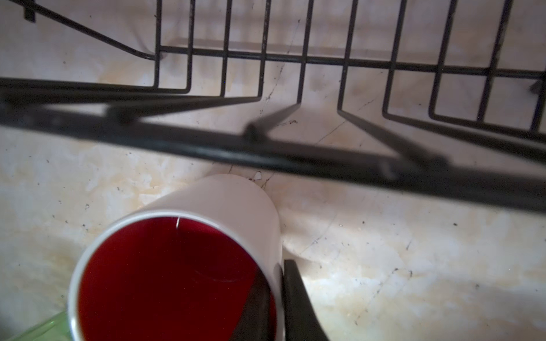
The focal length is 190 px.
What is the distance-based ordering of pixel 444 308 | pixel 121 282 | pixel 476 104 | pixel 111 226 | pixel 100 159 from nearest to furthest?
pixel 111 226 < pixel 121 282 < pixel 476 104 < pixel 444 308 < pixel 100 159

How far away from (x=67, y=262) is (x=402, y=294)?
0.31 meters

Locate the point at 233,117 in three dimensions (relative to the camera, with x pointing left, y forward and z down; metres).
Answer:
(0.030, 0.149, -0.038)

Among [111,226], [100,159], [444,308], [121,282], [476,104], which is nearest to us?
[111,226]

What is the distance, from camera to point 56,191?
19.2 centimetres

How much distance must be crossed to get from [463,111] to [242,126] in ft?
0.49

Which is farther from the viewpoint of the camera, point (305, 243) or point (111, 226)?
point (305, 243)

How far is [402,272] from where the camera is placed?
14.3 centimetres

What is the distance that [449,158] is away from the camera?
0.13m

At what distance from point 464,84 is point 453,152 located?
0.04 meters

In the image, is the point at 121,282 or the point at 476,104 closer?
the point at 121,282

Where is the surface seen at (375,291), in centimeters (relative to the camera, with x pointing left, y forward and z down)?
(-7.8, 14.8, 8.6)

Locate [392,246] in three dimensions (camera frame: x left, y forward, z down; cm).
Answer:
(-8.8, 14.2, 5.3)

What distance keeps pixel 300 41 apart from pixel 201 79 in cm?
7.8

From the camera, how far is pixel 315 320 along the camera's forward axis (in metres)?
0.06

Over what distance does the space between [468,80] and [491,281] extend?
0.13m

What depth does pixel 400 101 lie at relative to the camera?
0.415 ft

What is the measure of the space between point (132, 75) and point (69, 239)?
16.4cm

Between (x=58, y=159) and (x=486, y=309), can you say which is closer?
(x=486, y=309)

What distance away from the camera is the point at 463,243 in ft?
0.44

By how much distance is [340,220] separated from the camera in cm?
14.7

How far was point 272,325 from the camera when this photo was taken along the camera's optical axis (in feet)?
0.21

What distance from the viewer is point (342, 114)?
5.32 inches
